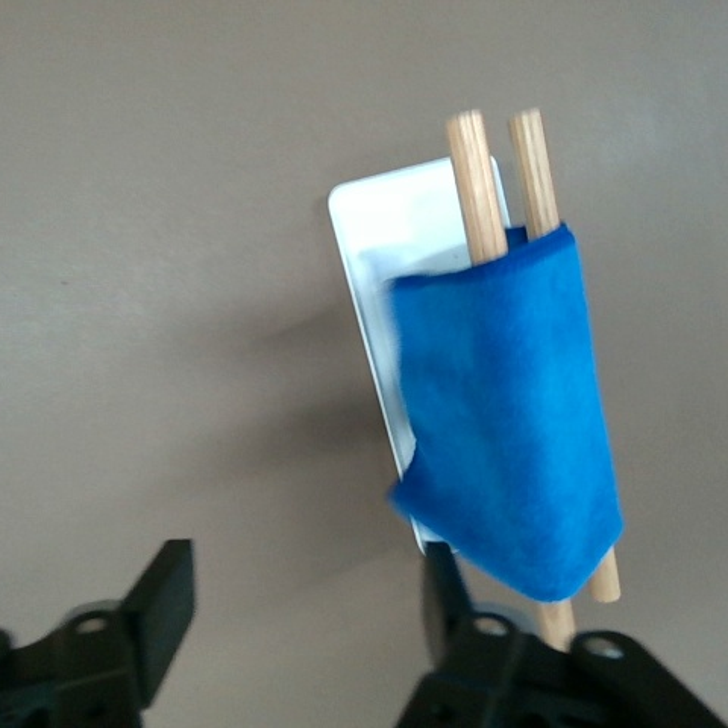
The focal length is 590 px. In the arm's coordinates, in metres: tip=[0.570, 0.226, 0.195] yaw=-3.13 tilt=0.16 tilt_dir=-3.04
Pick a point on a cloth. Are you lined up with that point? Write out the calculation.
Cloth: pixel (510, 478)
Where the gripper would land: (275, 451)
Error right in the image ≈ 0.097 m
Error up in the image ≈ 0.007 m (measured parallel to the ground, though from here the point appears below the landing spot)
Image right, in the arm's axes = (cos(yaw), sin(yaw)) = (cos(-3.13), sin(-3.13)) = (-1.000, -0.012)
Image up, in the arm's axes = (-sin(yaw), cos(yaw)) = (0.012, -1.000)
Move = error right × image right + error up × image up = 0.097 × (-1.000, -0.012) + 0.007 × (0.012, -1.000) = (-0.097, -0.008) m
Target = tip + move = (0.570, 0.226) + (-0.097, -0.008) = (0.473, 0.218) m
Length of the move = √((-0.097)² + (-0.008)²) = 0.097 m
Lined up (within 0.02 m)? 0.097 ≥ 0.02, so no
